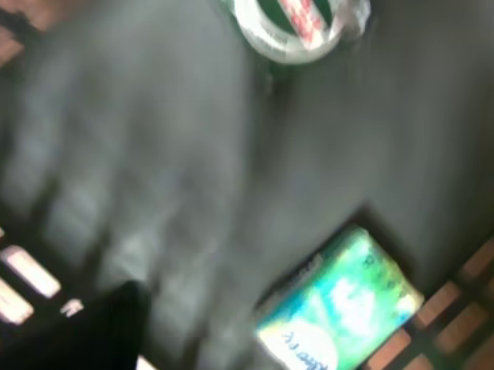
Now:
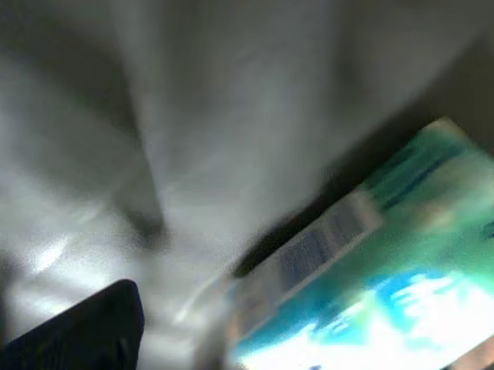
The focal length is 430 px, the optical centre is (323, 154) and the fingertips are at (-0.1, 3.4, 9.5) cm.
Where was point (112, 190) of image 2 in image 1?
[208, 252]
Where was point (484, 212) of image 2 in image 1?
[363, 252]
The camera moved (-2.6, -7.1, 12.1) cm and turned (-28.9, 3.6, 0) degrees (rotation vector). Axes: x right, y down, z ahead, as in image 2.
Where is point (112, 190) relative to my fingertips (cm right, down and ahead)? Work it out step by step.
Same point in image 1: (208, 252)
Lens distortion: small
With the camera's turn undone = (208, 252) rotated by (28.9, -3.6, 0) degrees = (176, 30)
Parallax in y = 30 − 190 = -160 px
Pixels from centre = 30 − 154 = -124 px
Depth = (focal length × move down − pixels from centre × move ahead) ÷ parallax = (430 × (-7.1) − (-124) × 12.1) ÷ (-160) = (-3053 − (-1500.4)) ÷ (-160) = -1552.6 ÷ (-160) = 9.7 cm
Right of the camera = (x − centre x) × depth ÷ focal length = (112 − 323) × 9.7 ÷ 430 = -4.8 cm
Down from the camera = (y − centre y) × depth ÷ focal length = (190 − 154) × 9.7 ÷ 430 = 0.8 cm
Offset = (right, down, depth) − fingertips = (-4.8, 0.8, 9.7) − (-0.1, 3.4, 9.5) = (-4.7, -2.6, 0.2) cm
Is that point where the fingertips would close? no
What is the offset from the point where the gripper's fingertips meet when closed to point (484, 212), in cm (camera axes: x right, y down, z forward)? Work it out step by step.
Same point in image 1: (363, 252)
Lens distortion: small
With the camera's turn undone = (363, 252) rotated by (28.9, -3.6, 0) degrees = (336, 30)
Parallax in y = 30 − 212 = -182 px
Pixels from centre = 30 − 154 = -124 px
Depth = (focal length × move down − pixels from centre × move ahead) ÷ parallax = (430 × (-7.1) − (-124) × 12.1) ÷ (-182) = (-3053 − (-1500.4)) ÷ (-182) = -1552.6 ÷ (-182) = 8.5 cm
Right of the camera = (x − centre x) × depth ÷ focal length = (484 − 323) × 8.5 ÷ 430 = 3.2 cm
Down from the camera = (y − centre y) × depth ÷ focal length = (212 − 154) × 8.5 ÷ 430 = 1.1 cm
Offset = (right, down, depth) − fingertips = (3.2, 1.1, 8.5) − (-0.1, 3.4, 9.5) = (3.3, -2.3, -1.0) cm
Is that point where the fingertips would close? no
